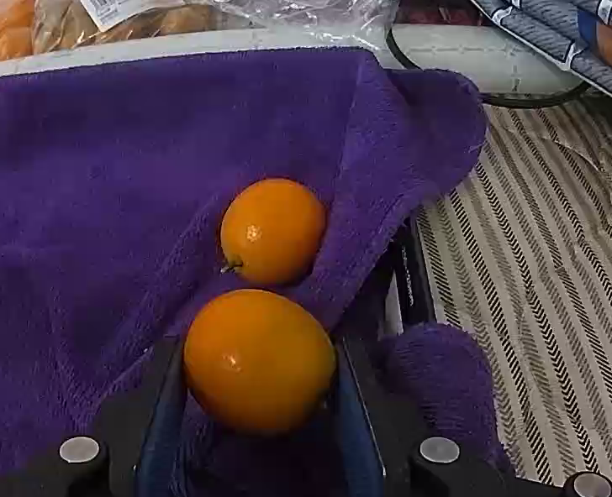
[request] Would you say point (308, 10) lies more than 9.3 cm from where the camera is?
[A] Yes
[B] No
[reply] [A] Yes
[request] Need to know the nearer one: point (563, 323) or point (525, 150).
[A] point (525, 150)
[B] point (563, 323)
[reply] [B] point (563, 323)
[request] Point (544, 241) — depth?
[A] 18 cm
[B] 10 cm
[C] 32 cm
[reply] [A] 18 cm
[request] Tell me the distance from the viewpoint to point (500, 300).
[A] 16 cm
[B] 10 cm
[reply] [A] 16 cm
[request] distance camera point (530, 92)
[A] 22 cm
[B] 12 cm
[reply] [A] 22 cm
[request] Checking: how far is point (155, 96) from my camera right now?
[A] 28 cm
[B] 20 cm
[reply] [B] 20 cm
